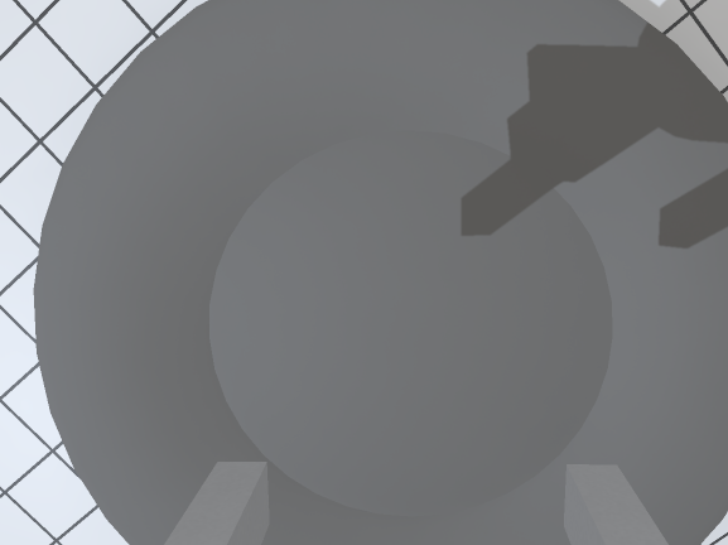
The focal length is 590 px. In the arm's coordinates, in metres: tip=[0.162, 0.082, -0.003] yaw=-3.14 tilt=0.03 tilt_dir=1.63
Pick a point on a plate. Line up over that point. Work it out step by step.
Plate: at (413, 264)
Where the gripper would land: (415, 323)
Offset right in the picture ≈ -0.001 m
Offset up in the picture ≈ 0.019 m
Picture right, in the arm's axes = (cos(yaw), sin(yaw)) = (cos(-3.14), sin(-3.14)) = (-1.000, -0.002)
Picture up, in the arm's axes = (-sin(yaw), cos(yaw)) = (0.002, -1.000)
Move = offset right × picture right + offset up × picture up = -0.001 × (-1.000, -0.002) + 0.019 × (0.002, -1.000) = (0.001, -0.019) m
New position = tip + move = (0.162, 0.082) + (0.001, -0.019) = (0.163, 0.063) m
Length of the move = √(0.001² + (-0.019)²) = 0.019 m
Already lined up (within 0.02 m)? 0.019 < 0.02, so yes
